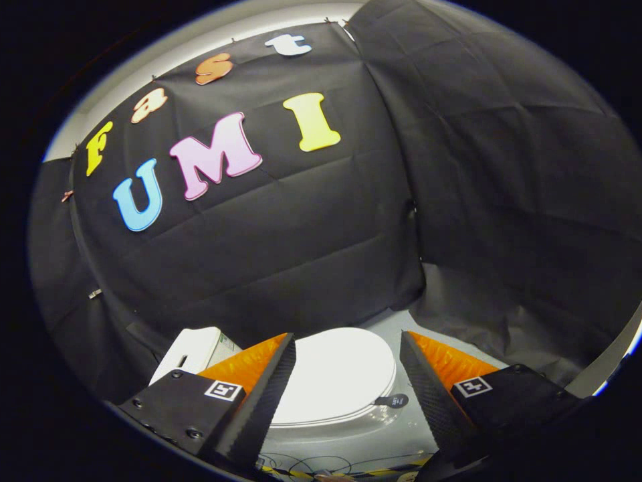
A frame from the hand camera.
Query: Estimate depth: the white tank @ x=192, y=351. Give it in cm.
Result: 47.9cm
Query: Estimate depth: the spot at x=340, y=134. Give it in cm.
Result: 75.9cm
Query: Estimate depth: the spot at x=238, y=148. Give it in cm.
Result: 73.9cm
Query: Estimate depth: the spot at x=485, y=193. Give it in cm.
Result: 53.3cm
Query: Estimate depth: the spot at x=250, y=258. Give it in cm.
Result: 84.9cm
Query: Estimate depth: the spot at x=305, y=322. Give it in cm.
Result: 97.3cm
